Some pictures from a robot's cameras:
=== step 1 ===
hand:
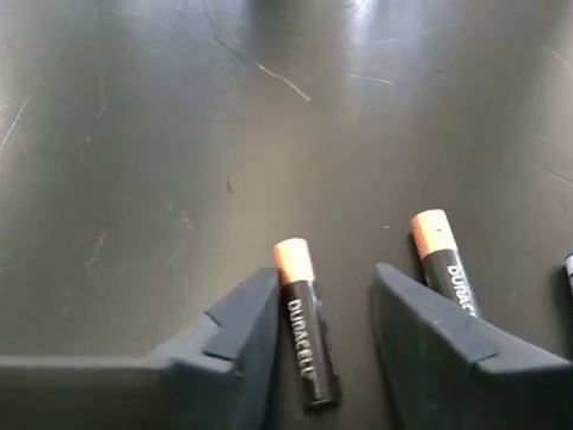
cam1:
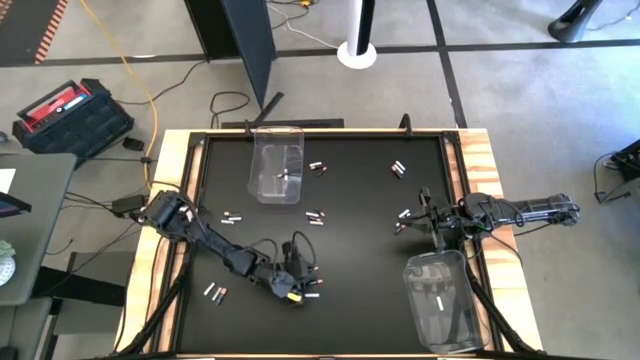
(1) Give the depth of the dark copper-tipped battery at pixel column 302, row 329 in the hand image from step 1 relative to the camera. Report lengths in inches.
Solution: 3.4 inches
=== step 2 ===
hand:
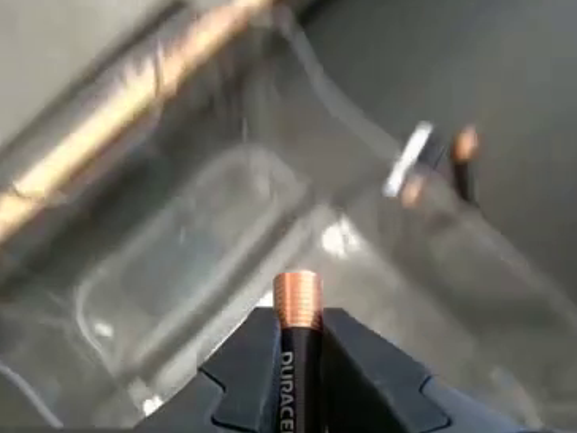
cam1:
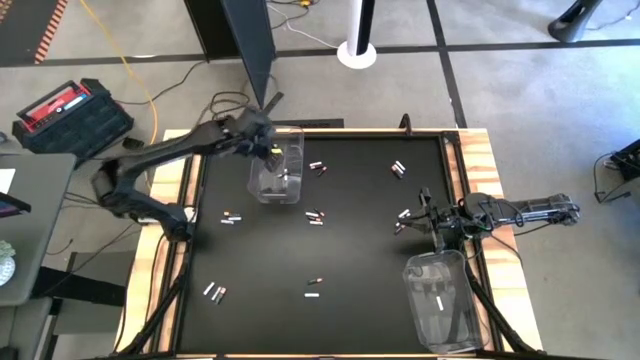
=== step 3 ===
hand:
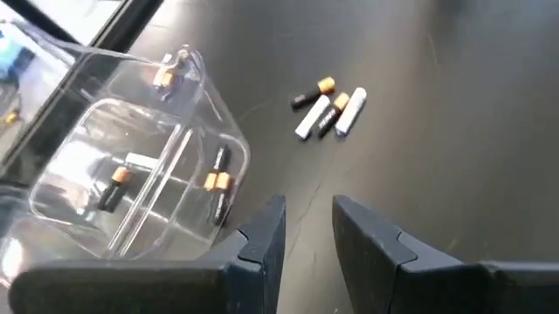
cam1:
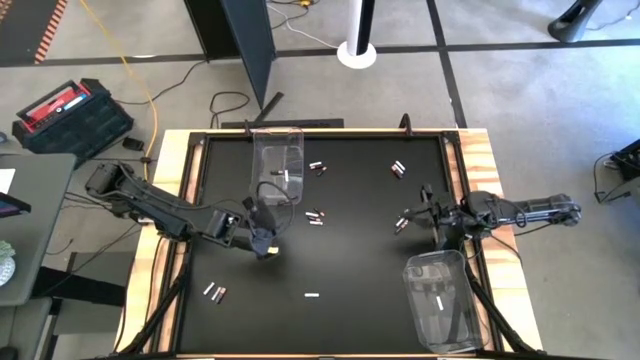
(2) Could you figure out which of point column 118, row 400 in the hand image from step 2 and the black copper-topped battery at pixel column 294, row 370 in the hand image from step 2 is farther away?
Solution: Point column 118, row 400 in the hand image from step 2
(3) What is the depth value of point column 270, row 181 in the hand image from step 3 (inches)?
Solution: 9.7 inches
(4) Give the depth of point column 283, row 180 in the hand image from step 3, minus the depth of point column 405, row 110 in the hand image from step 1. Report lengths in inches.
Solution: 4.8 inches
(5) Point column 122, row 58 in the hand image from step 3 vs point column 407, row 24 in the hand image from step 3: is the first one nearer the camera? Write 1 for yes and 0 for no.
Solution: 0
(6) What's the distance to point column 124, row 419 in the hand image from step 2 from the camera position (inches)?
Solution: 10.3 inches
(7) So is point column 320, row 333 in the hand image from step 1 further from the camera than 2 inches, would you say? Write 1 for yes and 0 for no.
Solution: 1
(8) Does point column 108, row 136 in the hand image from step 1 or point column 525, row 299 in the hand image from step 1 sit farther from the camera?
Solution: Point column 108, row 136 in the hand image from step 1
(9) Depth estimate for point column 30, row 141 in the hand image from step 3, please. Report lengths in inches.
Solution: 13.2 inches
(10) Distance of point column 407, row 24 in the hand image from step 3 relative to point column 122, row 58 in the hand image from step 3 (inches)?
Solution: 13.6 inches
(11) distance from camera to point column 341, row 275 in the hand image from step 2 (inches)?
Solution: 11.4 inches
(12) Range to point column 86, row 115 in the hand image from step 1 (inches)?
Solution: 5.2 inches
